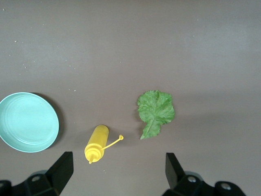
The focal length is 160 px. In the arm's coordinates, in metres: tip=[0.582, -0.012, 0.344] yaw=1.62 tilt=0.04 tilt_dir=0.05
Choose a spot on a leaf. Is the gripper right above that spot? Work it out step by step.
Leaf: at (155, 111)
Where the gripper would land: (127, 100)
Offset right in the picture: about 0.089 m
Offset up in the picture: about -0.034 m
Picture right, in the arm's axes = (cos(yaw), sin(yaw)) = (cos(1.62), sin(1.62)) = (-0.049, 0.999)
Picture up, in the arm's axes = (-sin(yaw), cos(yaw)) = (-0.999, -0.049)
Move = offset right * picture right + offset up * picture up = 0.089 * (-0.049, 0.999) + (-0.034) * (-0.999, -0.049) = (0.030, 0.091) m
Target = tip + move = (0.582, -0.012) + (0.030, 0.091) = (0.612, 0.079) m
Length of the move = sqrt(0.030^2 + 0.091^2) = 0.096 m
Lined up (within 0.02 m)? 0.096 >= 0.02, so no
